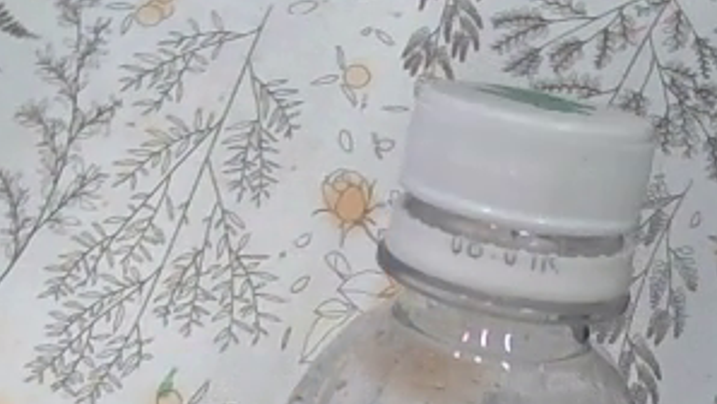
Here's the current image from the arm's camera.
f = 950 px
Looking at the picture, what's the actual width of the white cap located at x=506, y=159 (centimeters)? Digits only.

2.7

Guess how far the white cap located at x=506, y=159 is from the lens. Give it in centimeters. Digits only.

10.0

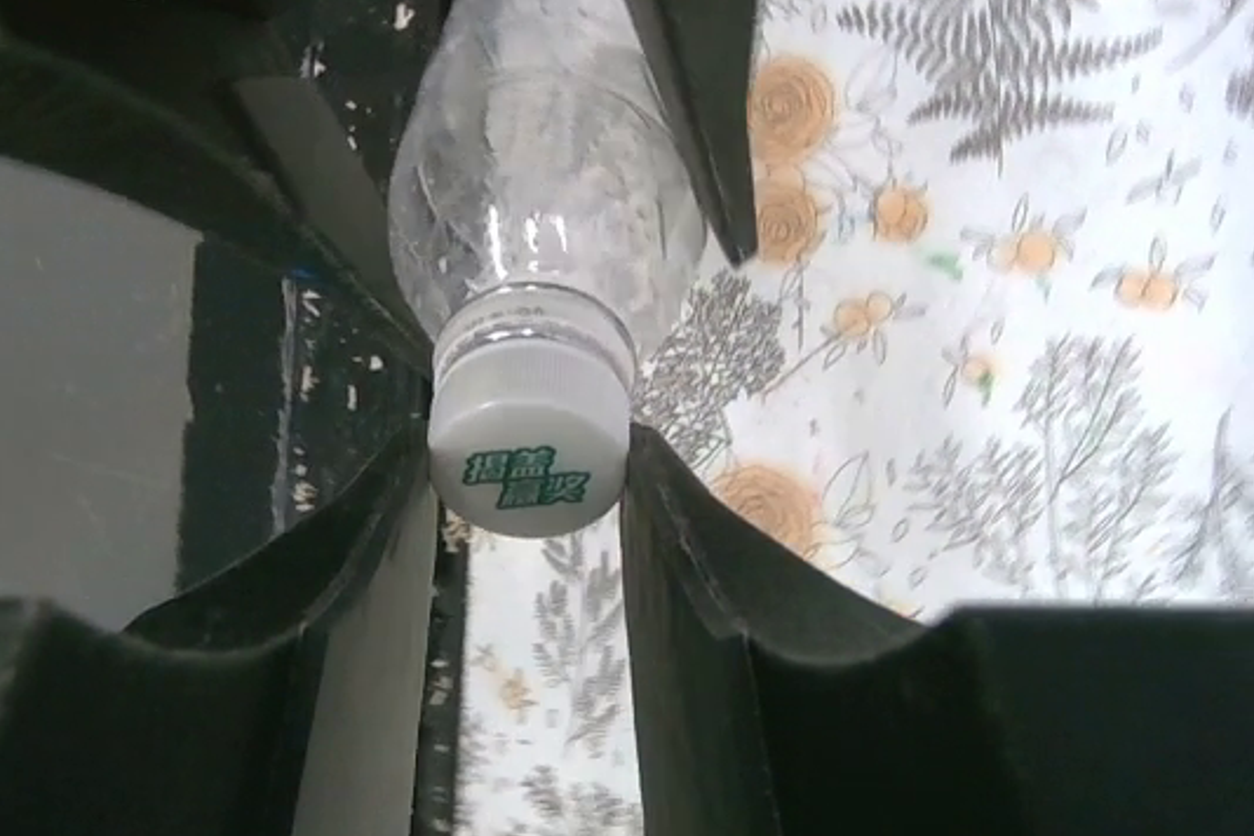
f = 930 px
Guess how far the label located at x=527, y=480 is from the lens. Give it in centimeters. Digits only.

13.2

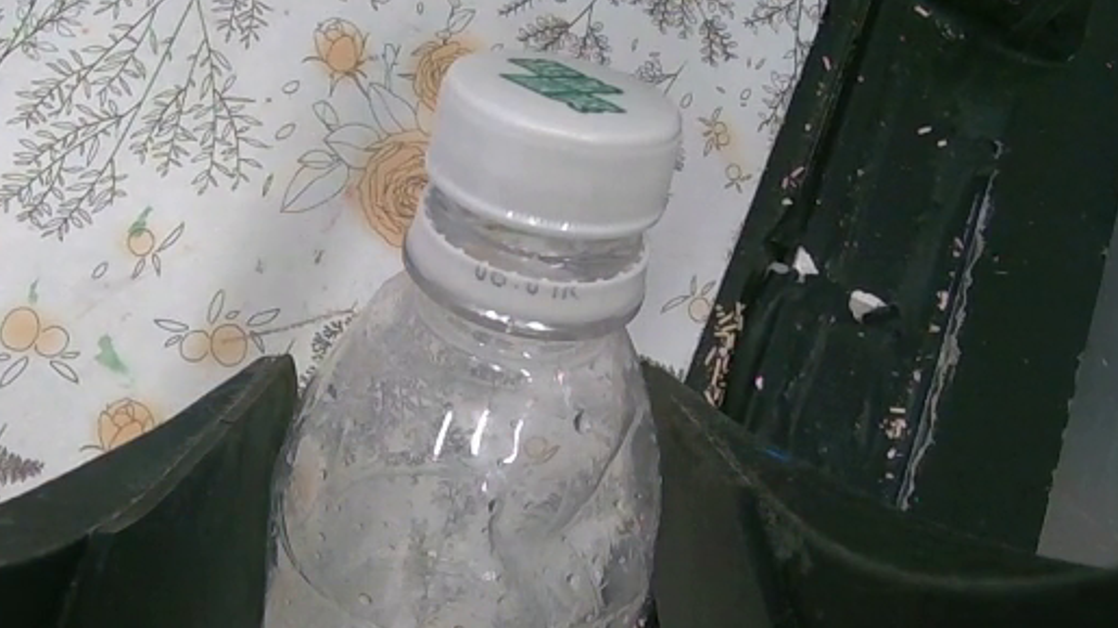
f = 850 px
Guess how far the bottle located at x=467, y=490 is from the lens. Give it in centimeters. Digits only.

10.7

